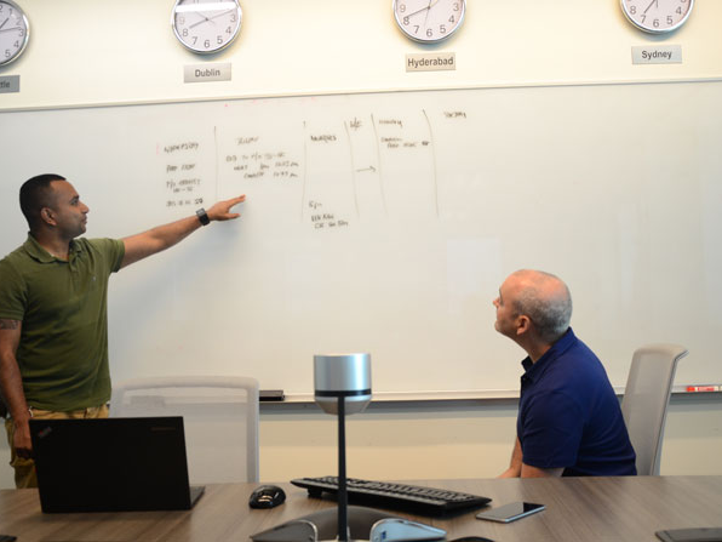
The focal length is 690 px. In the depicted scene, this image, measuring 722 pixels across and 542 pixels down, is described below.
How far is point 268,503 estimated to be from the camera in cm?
148

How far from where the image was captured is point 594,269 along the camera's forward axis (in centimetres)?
309

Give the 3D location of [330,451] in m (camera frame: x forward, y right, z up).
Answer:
(3.10, -0.14, -0.81)

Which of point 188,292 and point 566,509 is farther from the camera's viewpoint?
point 188,292

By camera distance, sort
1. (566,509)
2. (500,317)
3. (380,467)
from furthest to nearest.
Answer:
(380,467), (500,317), (566,509)

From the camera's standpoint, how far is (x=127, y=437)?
1.37 metres

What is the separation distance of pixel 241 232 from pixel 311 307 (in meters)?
0.47

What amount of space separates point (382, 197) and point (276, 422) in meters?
1.12

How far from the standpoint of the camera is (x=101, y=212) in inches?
127

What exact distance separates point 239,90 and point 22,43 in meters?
1.07

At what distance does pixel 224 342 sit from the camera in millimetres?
3136

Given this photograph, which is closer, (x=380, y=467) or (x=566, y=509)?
(x=566, y=509)

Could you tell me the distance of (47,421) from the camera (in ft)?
4.54

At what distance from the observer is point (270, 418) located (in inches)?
123

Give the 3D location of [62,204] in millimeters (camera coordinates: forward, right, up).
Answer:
(2816, -1223, 273)

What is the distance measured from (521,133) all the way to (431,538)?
229cm

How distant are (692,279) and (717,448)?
74cm

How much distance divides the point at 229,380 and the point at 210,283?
3.59ft

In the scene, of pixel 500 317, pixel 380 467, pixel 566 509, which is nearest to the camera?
pixel 566 509

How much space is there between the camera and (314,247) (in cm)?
315

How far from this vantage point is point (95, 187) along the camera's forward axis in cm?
322

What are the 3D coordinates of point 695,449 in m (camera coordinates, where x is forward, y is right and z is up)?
(3.06, 1.47, -0.78)

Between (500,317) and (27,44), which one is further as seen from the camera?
(27,44)
